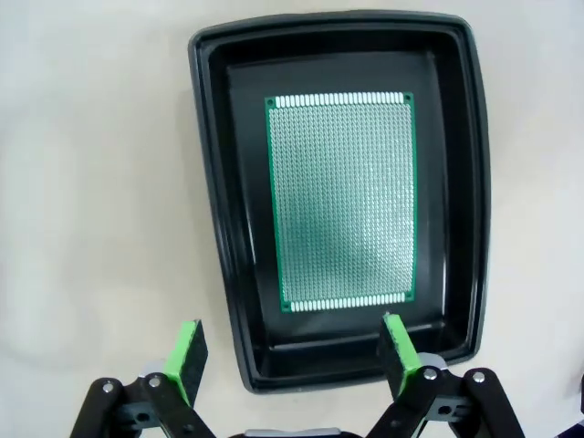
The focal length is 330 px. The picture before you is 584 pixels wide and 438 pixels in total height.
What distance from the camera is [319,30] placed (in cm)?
13.1

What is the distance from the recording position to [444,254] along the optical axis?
7.13 inches

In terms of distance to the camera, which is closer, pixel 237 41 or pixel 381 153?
pixel 237 41

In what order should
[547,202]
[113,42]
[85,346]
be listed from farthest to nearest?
1. [85,346]
2. [547,202]
3. [113,42]

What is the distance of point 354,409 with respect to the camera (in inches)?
8.28

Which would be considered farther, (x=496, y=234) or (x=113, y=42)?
(x=496, y=234)

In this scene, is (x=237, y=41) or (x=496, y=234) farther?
(x=496, y=234)

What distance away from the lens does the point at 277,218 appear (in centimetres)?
17.7

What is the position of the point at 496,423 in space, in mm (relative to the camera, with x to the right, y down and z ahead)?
(59, 58, 69)

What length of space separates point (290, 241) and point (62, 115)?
16.4 centimetres

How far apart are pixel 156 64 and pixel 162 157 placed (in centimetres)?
5.4

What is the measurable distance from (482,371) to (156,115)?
0.193 m

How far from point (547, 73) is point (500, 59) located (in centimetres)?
4.4

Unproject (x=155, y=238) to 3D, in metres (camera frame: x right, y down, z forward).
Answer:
(-0.080, 0.009, 0.181)

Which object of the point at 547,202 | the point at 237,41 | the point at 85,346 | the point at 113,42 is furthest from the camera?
the point at 85,346

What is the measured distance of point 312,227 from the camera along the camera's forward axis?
0.587ft

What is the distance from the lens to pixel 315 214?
0.582 ft

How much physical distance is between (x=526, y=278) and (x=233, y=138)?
215mm

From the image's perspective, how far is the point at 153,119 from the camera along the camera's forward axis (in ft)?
0.544

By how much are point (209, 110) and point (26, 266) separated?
0.611 feet

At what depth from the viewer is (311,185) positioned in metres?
0.174

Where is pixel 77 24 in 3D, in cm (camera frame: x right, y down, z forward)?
(-13.7, -12.7, 15.0)

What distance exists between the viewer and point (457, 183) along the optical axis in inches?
6.36
